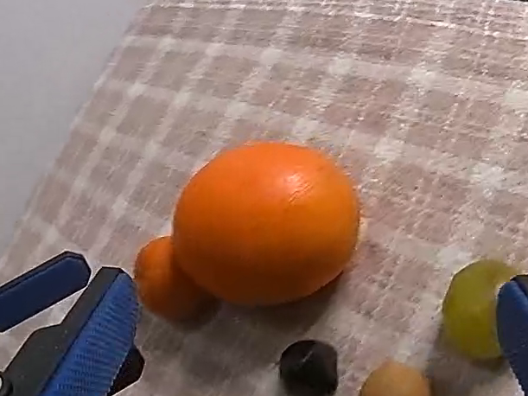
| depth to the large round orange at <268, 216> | 0.186 metres. |
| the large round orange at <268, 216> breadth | 0.073 metres. |
